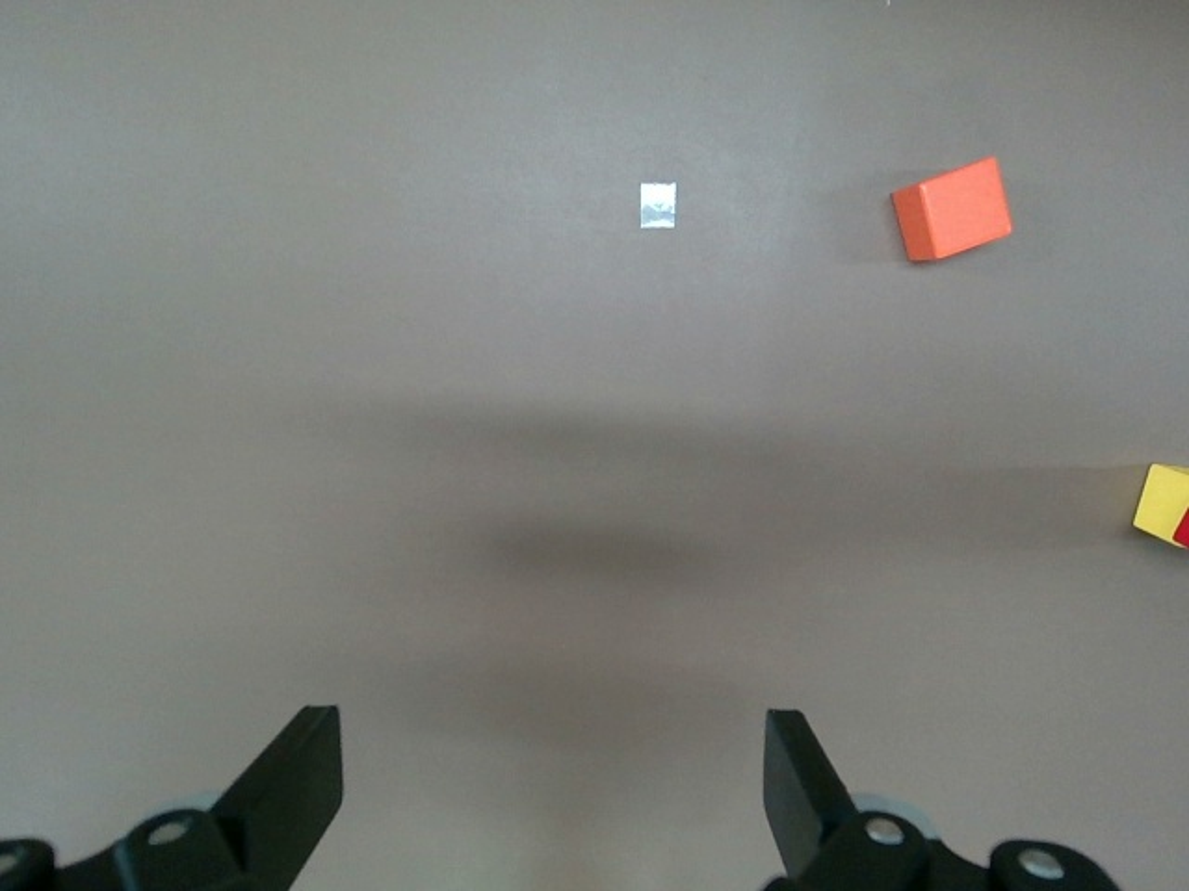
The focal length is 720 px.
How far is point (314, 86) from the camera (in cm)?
48.0
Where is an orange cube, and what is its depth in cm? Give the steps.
Location: (955, 212)
Endpoints: (941, 175), (966, 249)
Span in pixels = sqrt((966 - 941)^2 + (249 - 175)^2) = 78 px
Actual span ≈ 4.9 cm
Distance from the camera = focal length * actual span / span in pixels = 720 * 4.9 / 78 = 45.2 cm
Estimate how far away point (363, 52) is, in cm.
47.4
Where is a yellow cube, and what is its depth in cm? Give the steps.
Location: (1162, 515)
Endpoints: (1161, 464), (1161, 537)
Span in pixels = 537 - 464 = 73 px
Actual span ≈ 5.2 cm
Distance from the camera = focal length * actual span / span in pixels = 720 * 5.2 / 73 = 51.3 cm
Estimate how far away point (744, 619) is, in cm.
57.1
